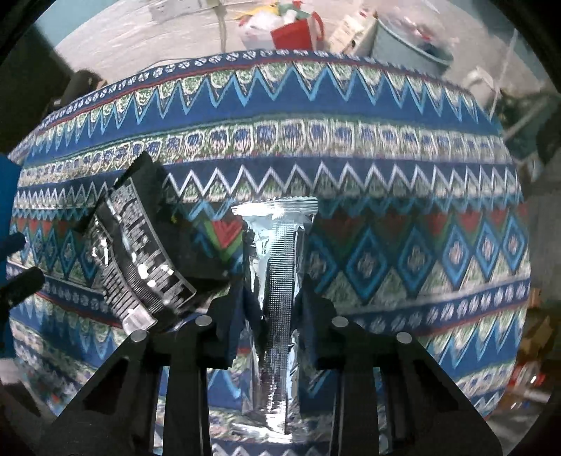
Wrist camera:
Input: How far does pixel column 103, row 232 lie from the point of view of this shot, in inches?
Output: About 4.2 in
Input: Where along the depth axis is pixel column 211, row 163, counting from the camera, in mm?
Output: About 140 mm
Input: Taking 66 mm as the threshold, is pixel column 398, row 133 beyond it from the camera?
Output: Yes
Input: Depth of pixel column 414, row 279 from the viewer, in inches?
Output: About 4.6 in
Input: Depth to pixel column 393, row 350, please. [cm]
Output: About 6.2 cm
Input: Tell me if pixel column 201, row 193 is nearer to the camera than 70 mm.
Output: No
